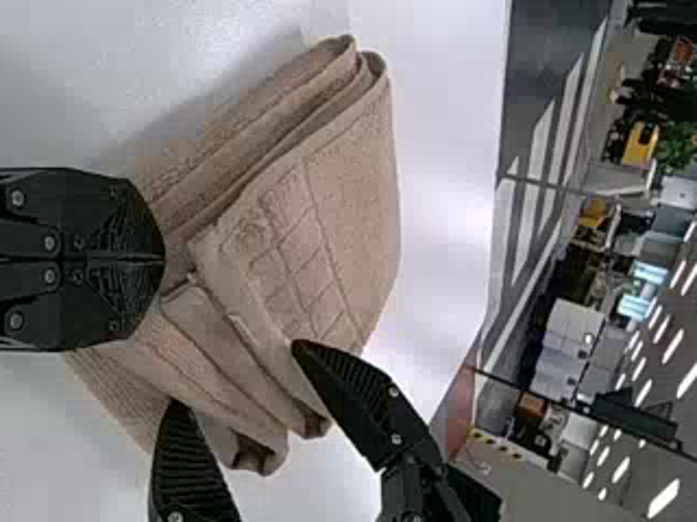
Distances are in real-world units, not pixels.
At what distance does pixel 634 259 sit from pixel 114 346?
28.869 ft

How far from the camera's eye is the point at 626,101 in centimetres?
695.7

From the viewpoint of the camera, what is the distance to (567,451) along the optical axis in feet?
24.771

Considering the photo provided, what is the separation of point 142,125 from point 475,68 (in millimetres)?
365

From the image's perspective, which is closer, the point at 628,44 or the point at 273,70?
the point at 273,70

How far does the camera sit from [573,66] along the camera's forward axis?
4.786 m

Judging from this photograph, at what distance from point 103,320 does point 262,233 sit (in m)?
0.085

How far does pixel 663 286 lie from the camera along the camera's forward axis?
305.75 inches

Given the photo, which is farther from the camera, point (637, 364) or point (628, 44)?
point (637, 364)

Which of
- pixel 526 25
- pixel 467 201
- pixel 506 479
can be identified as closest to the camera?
pixel 467 201

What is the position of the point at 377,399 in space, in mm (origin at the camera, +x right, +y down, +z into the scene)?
(15, 72, 246)

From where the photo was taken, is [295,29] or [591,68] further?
[591,68]

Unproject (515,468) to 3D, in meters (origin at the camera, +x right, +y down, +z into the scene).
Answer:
(1.736, 2.183, 5.050)

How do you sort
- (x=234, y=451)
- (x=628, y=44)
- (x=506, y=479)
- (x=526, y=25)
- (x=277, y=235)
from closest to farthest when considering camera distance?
(x=277, y=235) → (x=234, y=451) → (x=526, y=25) → (x=506, y=479) → (x=628, y=44)

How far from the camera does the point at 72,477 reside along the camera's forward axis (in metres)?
0.206

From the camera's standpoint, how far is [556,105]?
15.219ft

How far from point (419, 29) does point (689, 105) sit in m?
7.885

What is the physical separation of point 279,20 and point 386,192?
0.119 metres

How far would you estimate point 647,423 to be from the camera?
171.63 inches

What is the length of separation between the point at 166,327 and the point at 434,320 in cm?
45.3

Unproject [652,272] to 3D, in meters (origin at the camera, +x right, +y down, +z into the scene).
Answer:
(4.716, 0.185, 7.617)

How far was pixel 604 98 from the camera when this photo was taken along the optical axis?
21.830 feet

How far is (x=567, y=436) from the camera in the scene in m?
7.578
